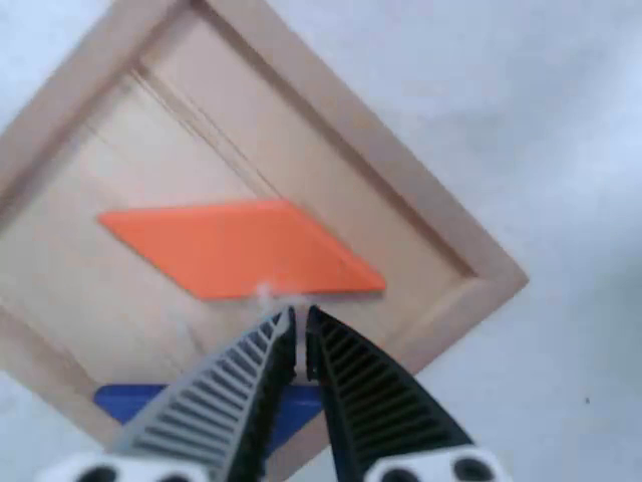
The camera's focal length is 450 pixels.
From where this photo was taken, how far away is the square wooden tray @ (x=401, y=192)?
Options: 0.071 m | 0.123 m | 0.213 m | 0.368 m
0.123 m
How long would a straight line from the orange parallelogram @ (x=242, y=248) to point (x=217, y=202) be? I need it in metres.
0.014 m
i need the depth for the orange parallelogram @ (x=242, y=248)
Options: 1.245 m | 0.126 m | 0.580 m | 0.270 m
0.126 m
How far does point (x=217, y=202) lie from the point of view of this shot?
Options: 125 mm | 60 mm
125 mm
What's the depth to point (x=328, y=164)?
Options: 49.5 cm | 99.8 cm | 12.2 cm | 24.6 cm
12.2 cm
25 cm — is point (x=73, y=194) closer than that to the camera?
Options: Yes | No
Yes
